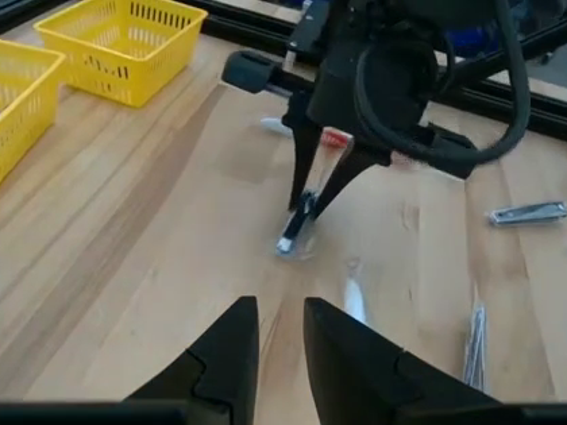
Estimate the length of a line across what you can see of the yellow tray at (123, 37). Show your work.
Physical size ≈ 13.9 cm
Opposite edges: (47, 18), (186, 64)
Size in the image = √((186 - 47)² + (64 - 18)²) = 146 px
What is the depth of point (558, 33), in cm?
47.2
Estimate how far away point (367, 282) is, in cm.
31.9
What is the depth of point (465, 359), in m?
0.29
